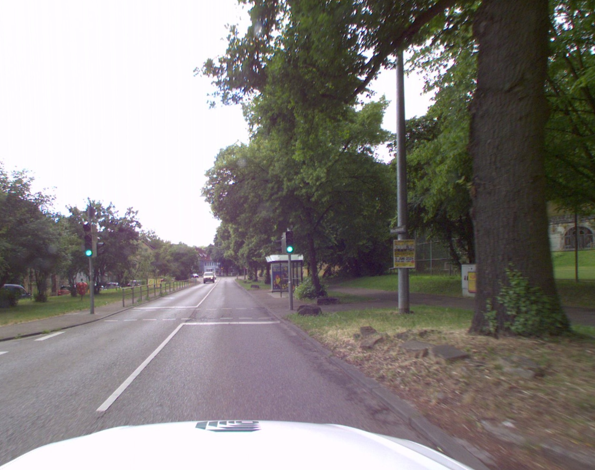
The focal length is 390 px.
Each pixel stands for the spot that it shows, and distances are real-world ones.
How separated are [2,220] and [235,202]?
11.0 m

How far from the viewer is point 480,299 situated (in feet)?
20.0

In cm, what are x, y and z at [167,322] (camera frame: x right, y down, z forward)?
(-449, 295, 1259)

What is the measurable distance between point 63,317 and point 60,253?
5.30m

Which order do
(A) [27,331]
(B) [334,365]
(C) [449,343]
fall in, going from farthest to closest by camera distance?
1. (A) [27,331]
2. (B) [334,365]
3. (C) [449,343]

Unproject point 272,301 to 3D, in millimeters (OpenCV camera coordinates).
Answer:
(-1513, 3681, 21490)

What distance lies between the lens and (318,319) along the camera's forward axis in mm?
11720

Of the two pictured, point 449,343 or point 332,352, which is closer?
point 449,343

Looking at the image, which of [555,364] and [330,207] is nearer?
[555,364]

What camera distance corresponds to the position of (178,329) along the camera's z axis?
10.8 metres

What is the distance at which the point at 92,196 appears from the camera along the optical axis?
93.9 feet

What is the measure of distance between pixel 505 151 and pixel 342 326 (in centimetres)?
519

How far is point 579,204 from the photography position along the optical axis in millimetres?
18490

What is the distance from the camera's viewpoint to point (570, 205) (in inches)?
729

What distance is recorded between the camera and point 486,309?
5.99 meters

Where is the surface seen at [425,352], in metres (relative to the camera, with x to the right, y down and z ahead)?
(1.70, 1.62, 5.64)

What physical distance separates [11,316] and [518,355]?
15847 mm

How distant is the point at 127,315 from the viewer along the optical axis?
15.0 m

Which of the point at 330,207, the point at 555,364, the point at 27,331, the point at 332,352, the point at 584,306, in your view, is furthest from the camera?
the point at 330,207

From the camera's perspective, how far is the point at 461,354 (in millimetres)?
5130

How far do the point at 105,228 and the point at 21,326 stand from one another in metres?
17.7

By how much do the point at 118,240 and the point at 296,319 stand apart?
824 inches
